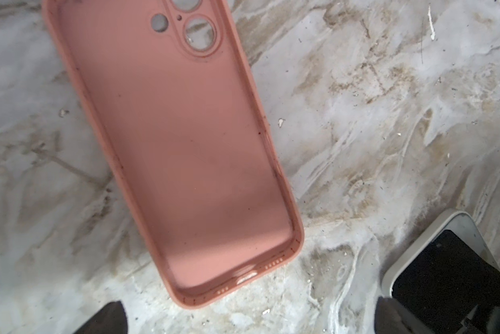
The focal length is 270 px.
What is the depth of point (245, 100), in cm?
14.1
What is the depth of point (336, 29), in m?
0.15
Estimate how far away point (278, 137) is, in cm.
14.7
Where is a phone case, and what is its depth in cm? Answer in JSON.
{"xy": [170, 101], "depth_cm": 13.2}
